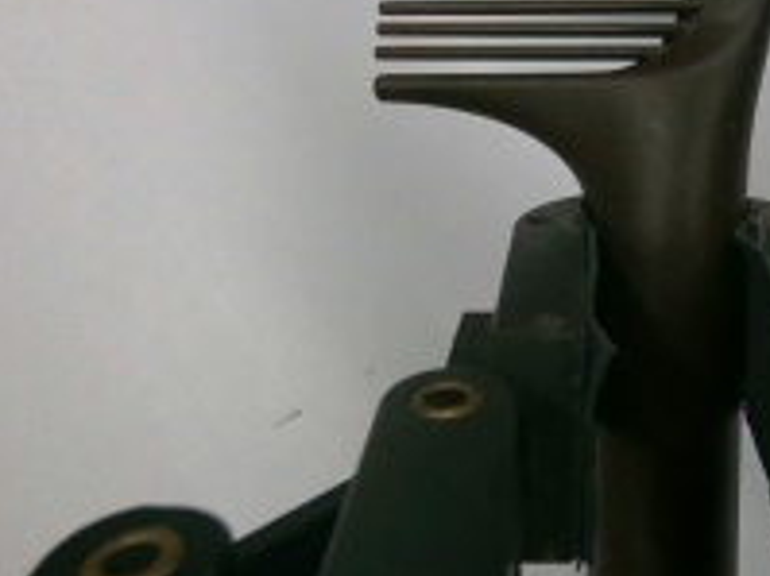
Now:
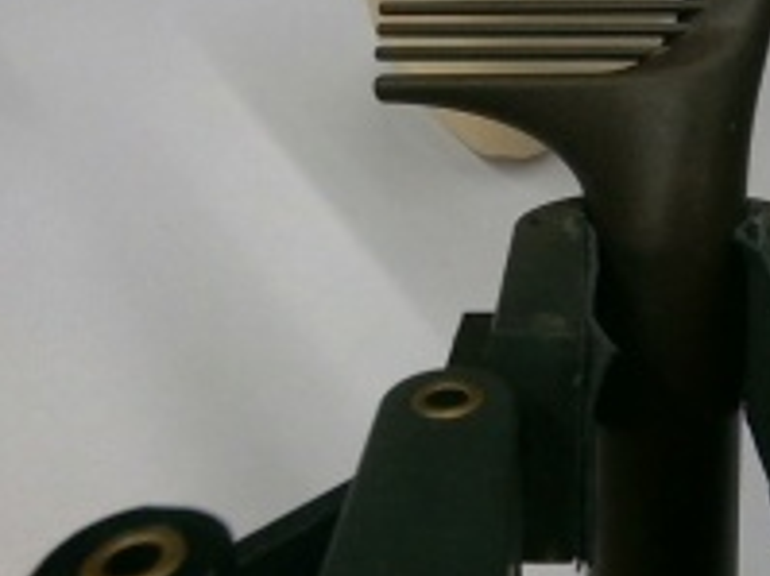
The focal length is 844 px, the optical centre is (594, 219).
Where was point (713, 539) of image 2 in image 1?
on the gripper
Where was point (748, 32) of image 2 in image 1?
on the gripper
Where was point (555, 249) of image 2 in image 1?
on the gripper
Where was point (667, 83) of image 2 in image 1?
moved
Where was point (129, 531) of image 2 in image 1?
on the gripper
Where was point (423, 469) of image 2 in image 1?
on the gripper
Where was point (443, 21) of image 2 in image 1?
moved
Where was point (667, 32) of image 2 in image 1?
moved
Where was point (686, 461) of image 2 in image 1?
on the gripper
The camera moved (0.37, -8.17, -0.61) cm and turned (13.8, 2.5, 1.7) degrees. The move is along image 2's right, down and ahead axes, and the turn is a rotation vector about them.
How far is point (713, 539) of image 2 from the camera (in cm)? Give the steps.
In image 1: it moves with the camera, so can't triangulate
Depth by eye ~ 8.8 cm
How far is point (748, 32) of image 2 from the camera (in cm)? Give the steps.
In image 1: it moves with the camera, so can't triangulate
Depth by eye ~ 8.6 cm
